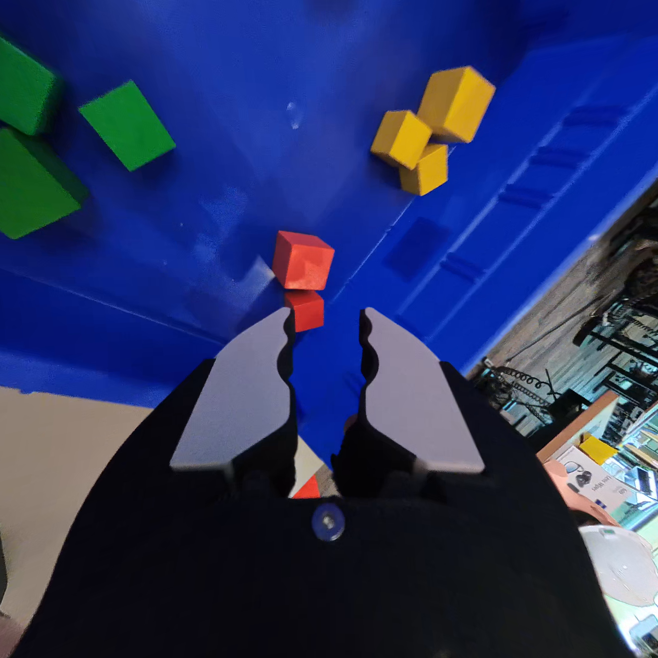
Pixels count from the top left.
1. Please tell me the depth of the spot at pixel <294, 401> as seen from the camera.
3.1in
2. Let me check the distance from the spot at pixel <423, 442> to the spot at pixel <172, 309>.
5.9in
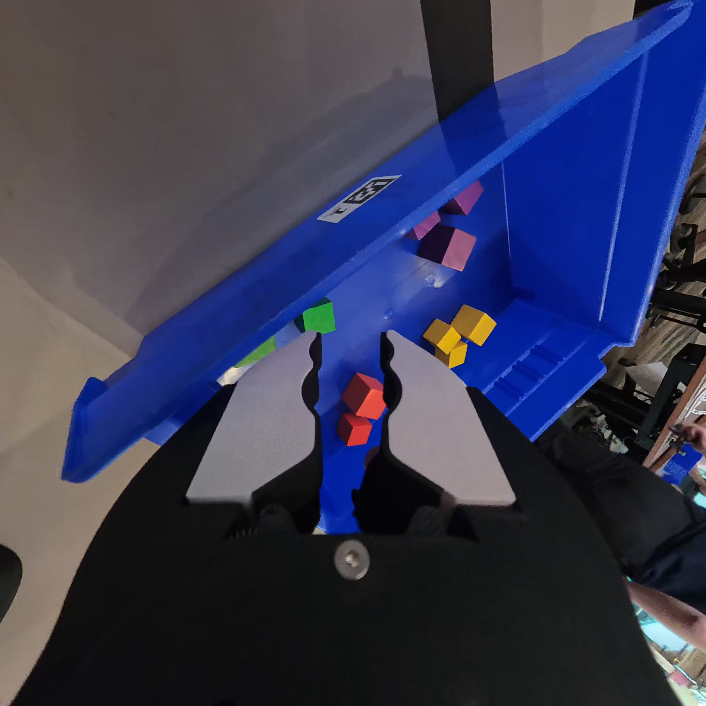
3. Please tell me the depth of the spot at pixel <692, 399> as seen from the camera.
60.7in
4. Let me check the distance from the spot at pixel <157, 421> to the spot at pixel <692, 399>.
92.3in
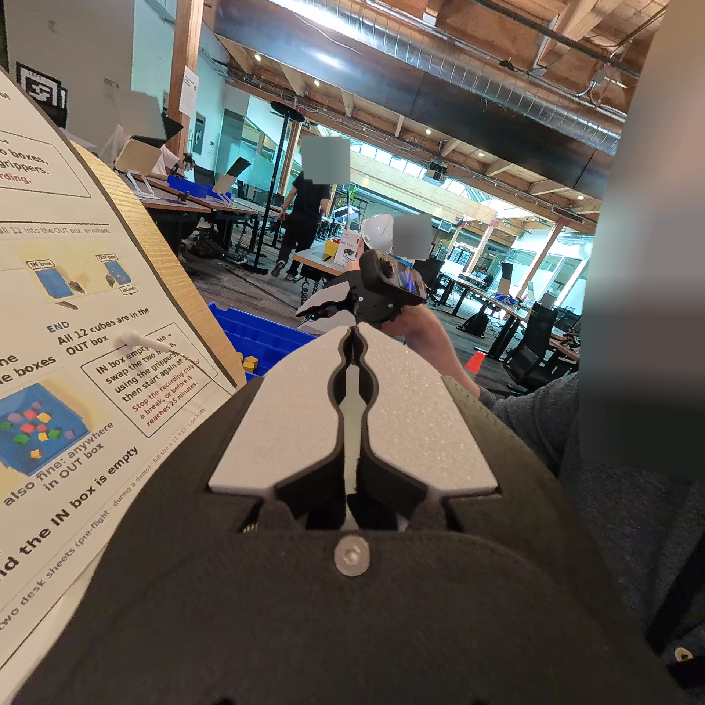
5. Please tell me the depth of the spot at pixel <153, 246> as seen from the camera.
9.6in
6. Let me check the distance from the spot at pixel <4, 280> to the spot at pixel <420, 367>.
7.7in
